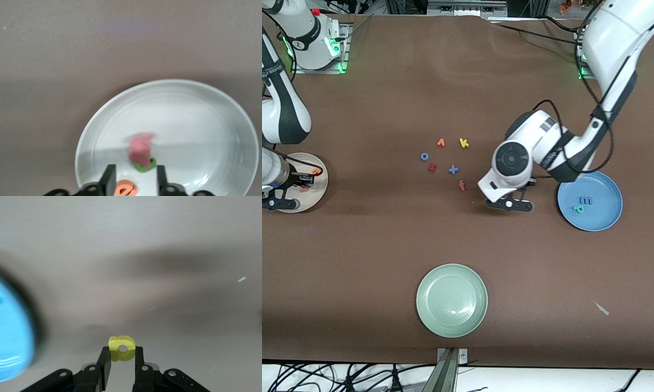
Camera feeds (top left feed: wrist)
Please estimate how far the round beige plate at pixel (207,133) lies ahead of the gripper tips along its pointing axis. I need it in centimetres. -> Around 4.2cm forward.
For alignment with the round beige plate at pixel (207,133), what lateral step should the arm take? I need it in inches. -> Estimate: 3.1in to the right.
